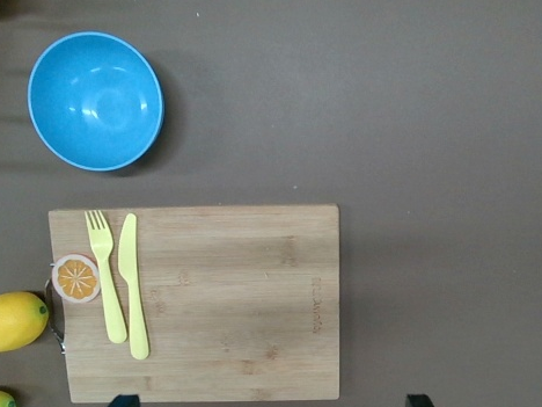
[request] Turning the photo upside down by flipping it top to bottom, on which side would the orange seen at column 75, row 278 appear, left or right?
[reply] left
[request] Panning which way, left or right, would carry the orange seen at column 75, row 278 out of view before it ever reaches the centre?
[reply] right
